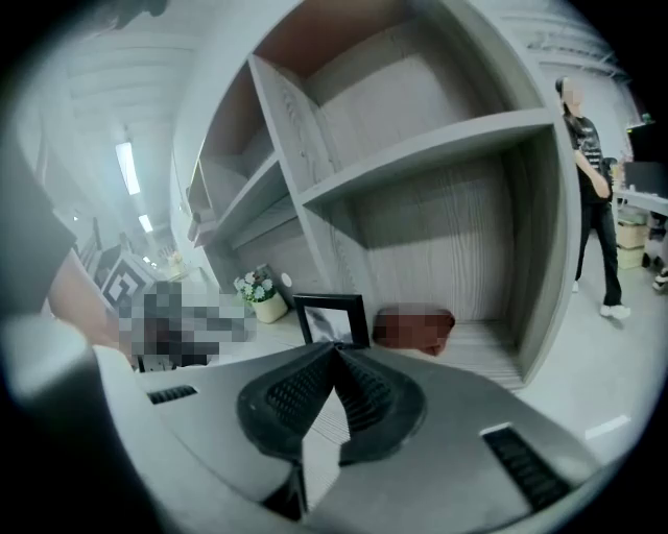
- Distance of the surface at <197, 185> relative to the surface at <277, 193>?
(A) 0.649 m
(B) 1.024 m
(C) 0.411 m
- C
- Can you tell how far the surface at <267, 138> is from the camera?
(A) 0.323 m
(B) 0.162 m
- A
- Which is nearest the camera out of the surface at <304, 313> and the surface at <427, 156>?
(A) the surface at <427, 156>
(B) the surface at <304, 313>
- A
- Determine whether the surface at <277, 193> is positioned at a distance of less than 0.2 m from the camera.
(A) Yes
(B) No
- B
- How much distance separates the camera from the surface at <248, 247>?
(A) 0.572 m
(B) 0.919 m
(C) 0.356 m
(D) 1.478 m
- A
